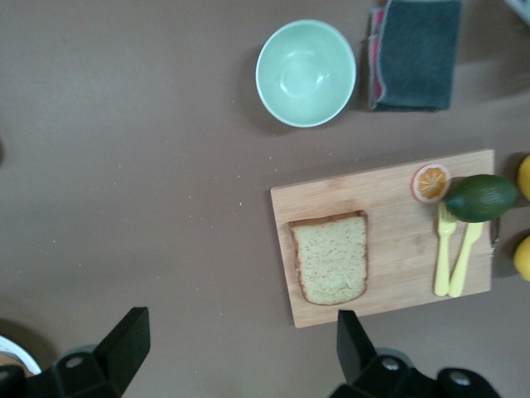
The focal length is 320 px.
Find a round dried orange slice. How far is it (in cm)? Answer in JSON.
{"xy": [431, 180], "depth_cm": 46.0}
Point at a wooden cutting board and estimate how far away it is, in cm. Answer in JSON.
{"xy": [402, 224], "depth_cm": 48.2}
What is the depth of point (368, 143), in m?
0.46
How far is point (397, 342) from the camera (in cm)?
55.6
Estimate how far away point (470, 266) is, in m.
0.51
